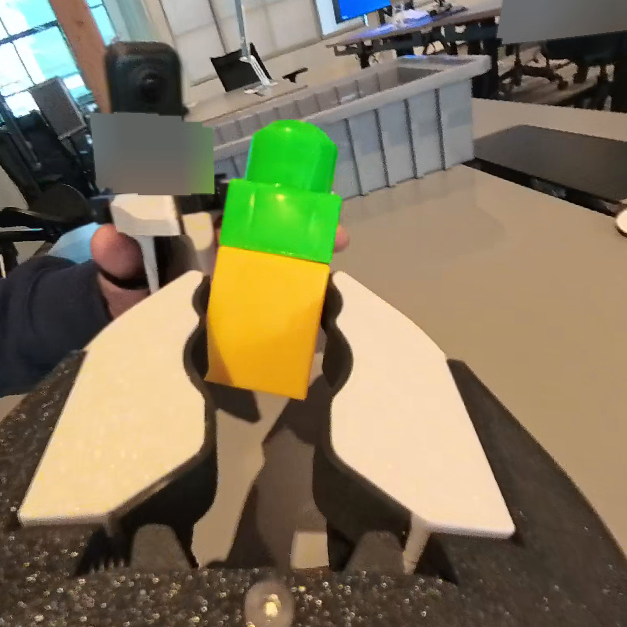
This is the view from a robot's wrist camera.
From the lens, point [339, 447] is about 7.5 cm away.
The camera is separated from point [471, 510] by 6.9 cm.
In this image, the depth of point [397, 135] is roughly 47.9 cm.
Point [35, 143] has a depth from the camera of 226.5 cm.
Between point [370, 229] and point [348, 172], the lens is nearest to point [370, 229].
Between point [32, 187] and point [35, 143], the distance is 45.0 cm.
